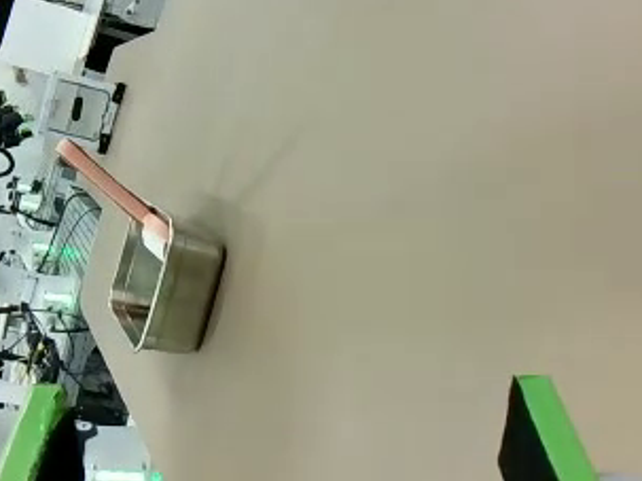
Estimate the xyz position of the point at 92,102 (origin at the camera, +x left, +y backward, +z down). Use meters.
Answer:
(0.819, -2.635, -0.488)

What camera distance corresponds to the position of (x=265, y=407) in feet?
1.779

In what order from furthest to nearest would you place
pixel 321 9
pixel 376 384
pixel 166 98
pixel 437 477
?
1. pixel 166 98
2. pixel 321 9
3. pixel 376 384
4. pixel 437 477

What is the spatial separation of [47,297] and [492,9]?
6.839 ft

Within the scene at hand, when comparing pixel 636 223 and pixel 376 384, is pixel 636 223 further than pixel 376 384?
No

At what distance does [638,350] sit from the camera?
0.898ft

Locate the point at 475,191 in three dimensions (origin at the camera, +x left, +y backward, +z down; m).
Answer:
(-0.080, -0.390, -0.025)

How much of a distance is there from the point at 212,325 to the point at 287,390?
17.2cm

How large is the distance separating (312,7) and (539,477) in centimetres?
58.9

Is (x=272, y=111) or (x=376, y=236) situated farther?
(x=272, y=111)

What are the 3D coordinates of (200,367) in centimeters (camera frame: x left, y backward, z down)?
(10.7, -67.3, 11.4)

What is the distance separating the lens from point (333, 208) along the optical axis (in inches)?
20.69

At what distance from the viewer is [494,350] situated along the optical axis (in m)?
0.348

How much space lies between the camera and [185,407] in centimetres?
68.3

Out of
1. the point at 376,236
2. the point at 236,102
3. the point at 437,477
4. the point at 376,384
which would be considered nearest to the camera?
the point at 437,477

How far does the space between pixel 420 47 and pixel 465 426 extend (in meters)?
0.242

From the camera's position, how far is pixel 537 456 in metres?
0.117

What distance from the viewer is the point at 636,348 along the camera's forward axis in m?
0.275

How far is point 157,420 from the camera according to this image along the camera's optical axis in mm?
752

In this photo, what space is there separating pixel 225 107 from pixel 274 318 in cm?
31.5

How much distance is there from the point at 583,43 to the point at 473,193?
0.317 feet

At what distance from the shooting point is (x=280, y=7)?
724 mm
